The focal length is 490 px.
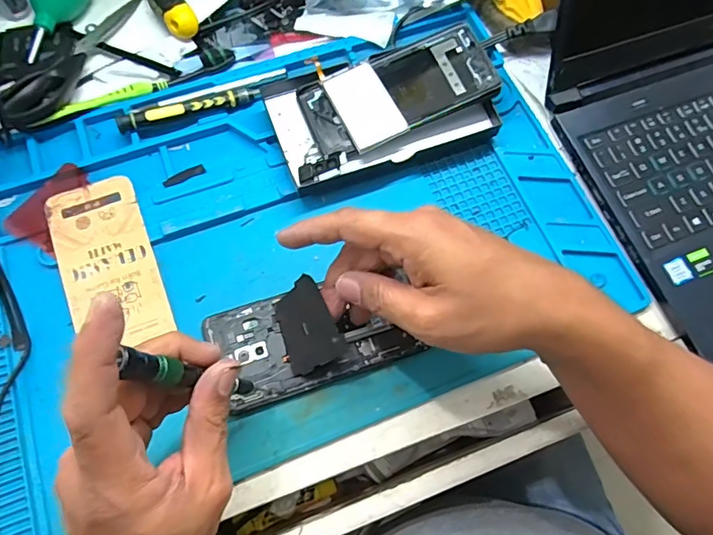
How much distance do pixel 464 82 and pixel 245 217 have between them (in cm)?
21.2

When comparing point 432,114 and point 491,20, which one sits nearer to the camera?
point 432,114

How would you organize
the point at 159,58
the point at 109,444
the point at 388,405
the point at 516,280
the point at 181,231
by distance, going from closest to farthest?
the point at 109,444
the point at 516,280
the point at 388,405
the point at 181,231
the point at 159,58

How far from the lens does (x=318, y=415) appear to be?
344mm

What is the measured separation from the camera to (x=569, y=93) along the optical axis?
41.6 centimetres

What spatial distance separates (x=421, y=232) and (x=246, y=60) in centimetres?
27.6

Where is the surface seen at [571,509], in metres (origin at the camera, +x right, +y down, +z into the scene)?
(0.218, 0.245, 0.499)

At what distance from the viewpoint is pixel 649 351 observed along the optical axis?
0.872ft

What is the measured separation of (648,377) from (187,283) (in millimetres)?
309

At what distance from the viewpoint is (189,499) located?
0.799ft

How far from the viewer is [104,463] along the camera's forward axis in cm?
21.4

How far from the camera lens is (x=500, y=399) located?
351 mm

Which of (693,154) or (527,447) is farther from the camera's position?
(693,154)

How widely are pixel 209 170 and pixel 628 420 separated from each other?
348mm

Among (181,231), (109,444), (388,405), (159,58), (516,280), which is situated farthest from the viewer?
(159,58)

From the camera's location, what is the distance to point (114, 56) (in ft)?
1.468

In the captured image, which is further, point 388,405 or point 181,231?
point 181,231

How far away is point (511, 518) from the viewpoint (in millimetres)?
354

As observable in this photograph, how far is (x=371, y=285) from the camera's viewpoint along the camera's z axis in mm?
288

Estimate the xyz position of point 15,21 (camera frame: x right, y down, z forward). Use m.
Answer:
(-0.324, -0.234, 0.468)

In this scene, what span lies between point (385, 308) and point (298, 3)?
35.5cm

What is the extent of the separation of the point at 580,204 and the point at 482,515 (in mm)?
254

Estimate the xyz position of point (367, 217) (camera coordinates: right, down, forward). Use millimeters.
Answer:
(6, -28, 276)
